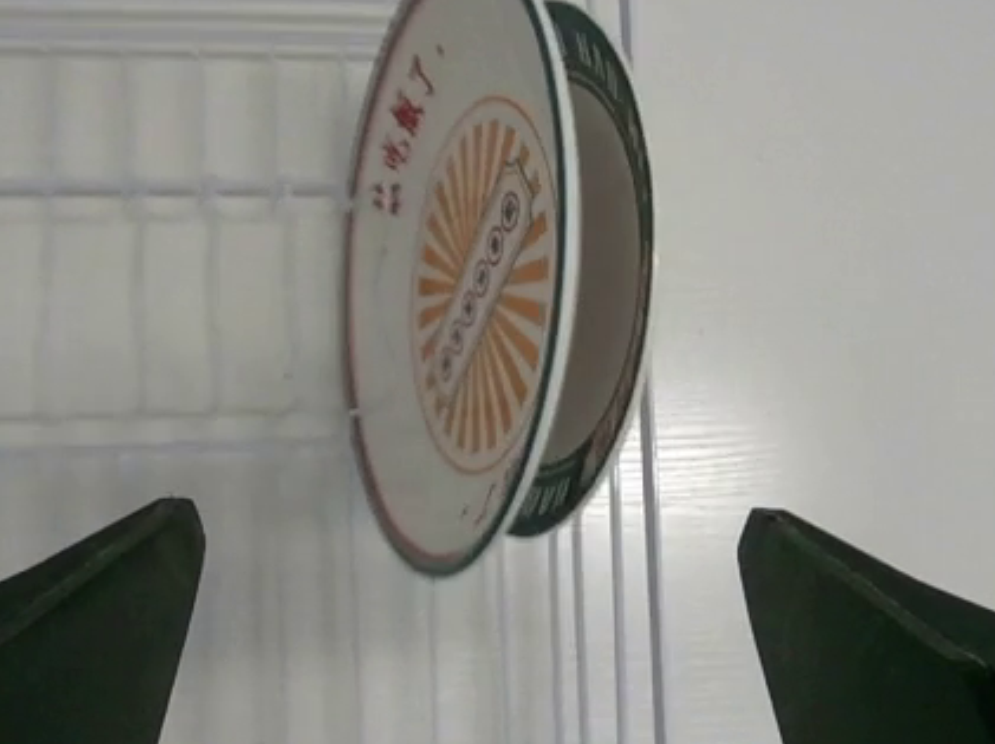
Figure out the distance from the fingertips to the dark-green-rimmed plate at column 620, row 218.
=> 12.1 centimeters
